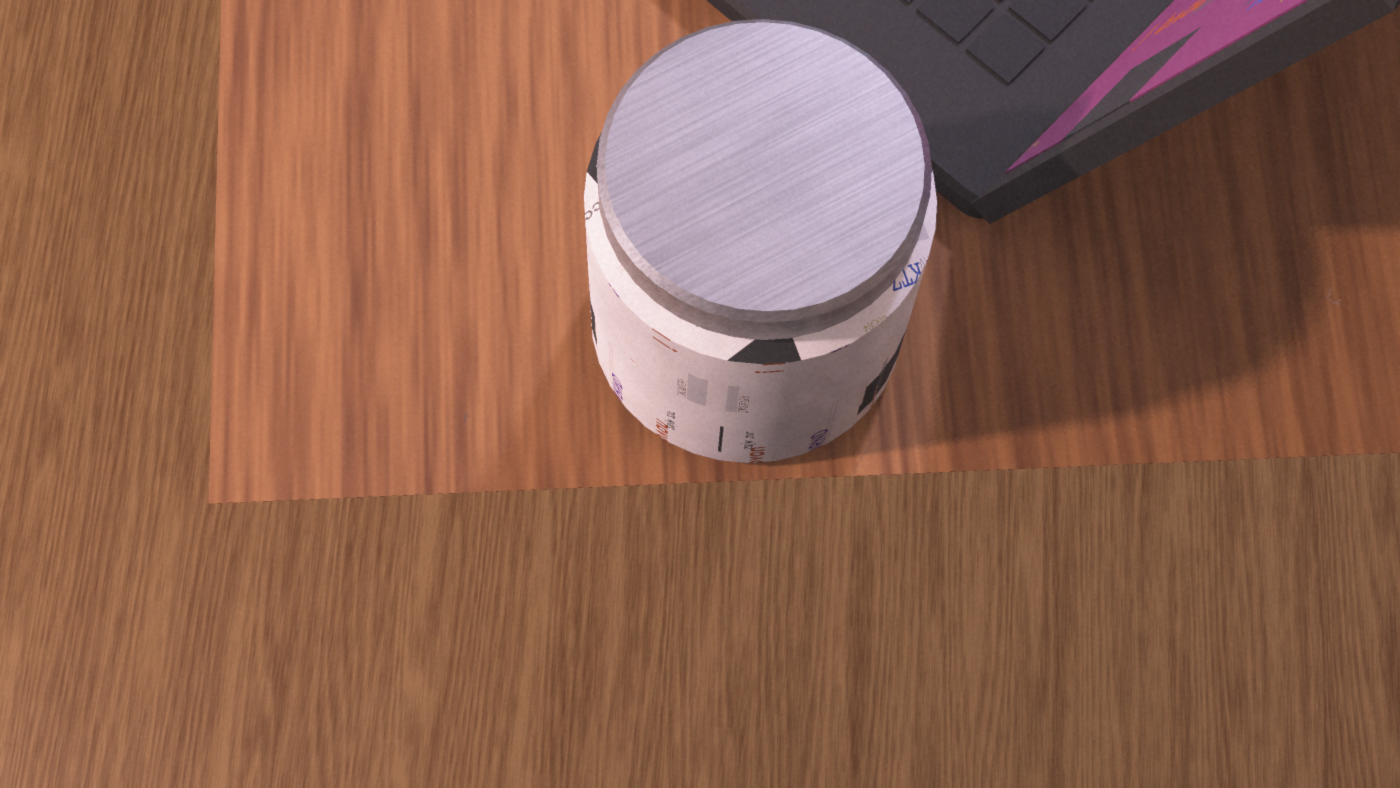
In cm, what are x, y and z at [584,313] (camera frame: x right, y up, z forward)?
(-3.2, 2.2, 61.2)

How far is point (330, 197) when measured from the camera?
2.040 feet

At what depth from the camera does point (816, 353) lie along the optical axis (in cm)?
52.2

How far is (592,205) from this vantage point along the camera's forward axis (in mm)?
532

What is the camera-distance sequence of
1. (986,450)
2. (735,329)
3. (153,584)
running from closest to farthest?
(735,329) < (986,450) < (153,584)

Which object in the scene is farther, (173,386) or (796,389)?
(173,386)

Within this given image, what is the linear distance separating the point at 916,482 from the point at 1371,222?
906 millimetres

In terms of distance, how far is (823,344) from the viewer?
1.710ft

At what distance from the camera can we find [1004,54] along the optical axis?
628 mm

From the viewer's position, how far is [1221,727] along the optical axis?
1472 mm

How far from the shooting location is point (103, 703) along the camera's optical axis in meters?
1.46

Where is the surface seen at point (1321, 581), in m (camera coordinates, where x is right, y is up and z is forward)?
(0.428, -0.129, 1.509)

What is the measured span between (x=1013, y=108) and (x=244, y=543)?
0.98m

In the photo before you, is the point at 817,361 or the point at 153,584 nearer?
the point at 817,361

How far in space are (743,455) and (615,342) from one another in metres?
0.05

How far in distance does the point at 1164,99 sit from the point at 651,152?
0.12 metres

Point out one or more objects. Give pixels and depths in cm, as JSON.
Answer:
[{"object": "jar", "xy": [756, 238], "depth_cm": 51.0}]

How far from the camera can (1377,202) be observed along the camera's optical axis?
2.065ft
